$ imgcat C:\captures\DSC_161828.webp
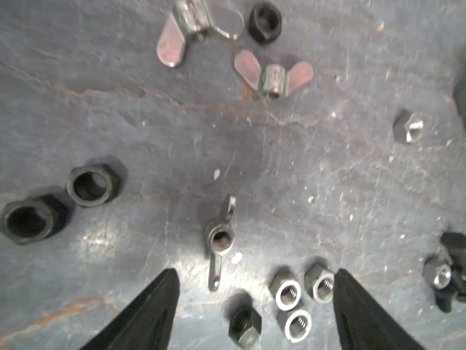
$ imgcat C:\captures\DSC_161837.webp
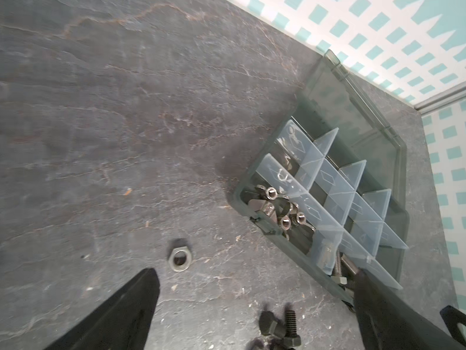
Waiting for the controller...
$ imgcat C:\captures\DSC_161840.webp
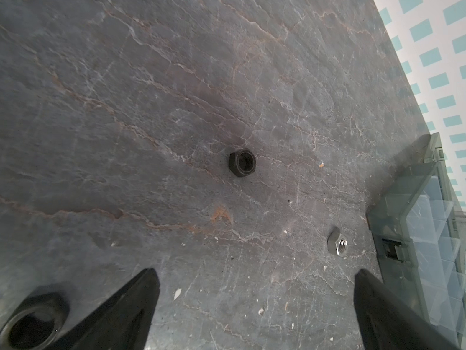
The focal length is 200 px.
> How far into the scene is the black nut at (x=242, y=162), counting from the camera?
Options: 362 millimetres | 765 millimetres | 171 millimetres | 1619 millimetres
171 millimetres
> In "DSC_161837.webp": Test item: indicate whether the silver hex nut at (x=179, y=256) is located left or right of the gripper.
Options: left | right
left
